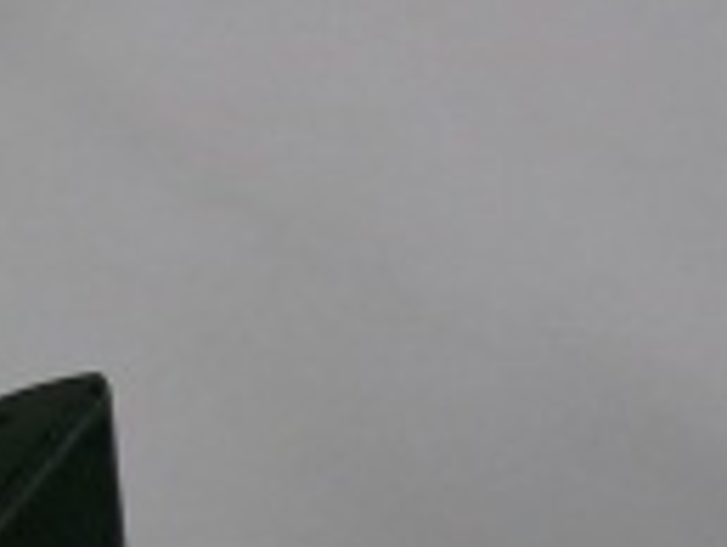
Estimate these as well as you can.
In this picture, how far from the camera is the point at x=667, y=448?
23.2cm.
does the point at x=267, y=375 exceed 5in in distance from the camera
Yes.
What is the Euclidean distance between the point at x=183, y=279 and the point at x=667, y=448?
10.3cm.
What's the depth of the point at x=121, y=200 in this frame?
26.4cm.
